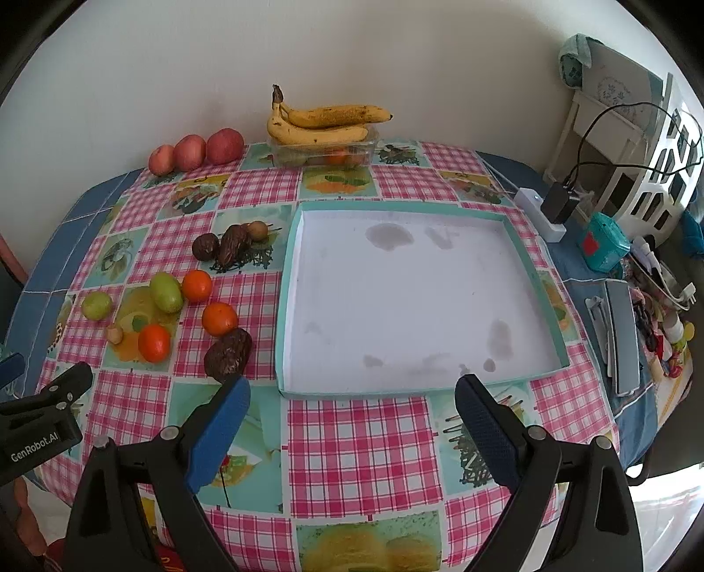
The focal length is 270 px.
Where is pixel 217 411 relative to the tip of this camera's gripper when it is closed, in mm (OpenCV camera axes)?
(-47, 1, -50)

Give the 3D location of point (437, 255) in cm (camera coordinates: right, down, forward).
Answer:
(10.7, -5.7, 31.9)

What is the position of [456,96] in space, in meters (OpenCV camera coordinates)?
(0.228, -0.445, 0.424)

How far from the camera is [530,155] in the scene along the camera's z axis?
521 millimetres

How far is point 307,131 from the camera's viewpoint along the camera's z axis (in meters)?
0.37

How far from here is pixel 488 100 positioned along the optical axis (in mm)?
421

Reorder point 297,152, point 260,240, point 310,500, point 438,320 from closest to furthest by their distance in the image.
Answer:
1. point 310,500
2. point 438,320
3. point 260,240
4. point 297,152

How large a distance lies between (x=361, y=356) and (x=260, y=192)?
0.964ft

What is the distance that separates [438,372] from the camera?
0.24 m

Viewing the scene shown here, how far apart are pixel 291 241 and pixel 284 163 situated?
0.749 feet

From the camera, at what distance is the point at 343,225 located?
1.120 feet

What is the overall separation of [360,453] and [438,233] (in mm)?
281

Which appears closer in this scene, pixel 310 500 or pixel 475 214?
pixel 310 500

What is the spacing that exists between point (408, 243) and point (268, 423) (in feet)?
0.85

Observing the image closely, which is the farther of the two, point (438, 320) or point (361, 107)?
point (361, 107)

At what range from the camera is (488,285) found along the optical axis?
299mm

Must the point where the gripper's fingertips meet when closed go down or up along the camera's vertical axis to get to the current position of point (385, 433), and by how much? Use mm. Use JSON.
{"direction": "down", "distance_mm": 75}

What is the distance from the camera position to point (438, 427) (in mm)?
213

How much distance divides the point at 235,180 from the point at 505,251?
1.461 ft

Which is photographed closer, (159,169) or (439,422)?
(439,422)

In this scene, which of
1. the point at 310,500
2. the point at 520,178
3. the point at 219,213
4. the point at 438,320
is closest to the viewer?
the point at 310,500

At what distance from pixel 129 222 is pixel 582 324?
0.75 meters

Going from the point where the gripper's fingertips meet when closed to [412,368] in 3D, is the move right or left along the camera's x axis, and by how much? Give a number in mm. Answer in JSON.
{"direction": "right", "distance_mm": 57}

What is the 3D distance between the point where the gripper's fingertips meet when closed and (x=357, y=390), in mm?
109

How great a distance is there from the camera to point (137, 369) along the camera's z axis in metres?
0.22

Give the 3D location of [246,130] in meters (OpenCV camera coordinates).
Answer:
(-0.228, -0.377, 0.472)

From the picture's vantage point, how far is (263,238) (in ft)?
1.06
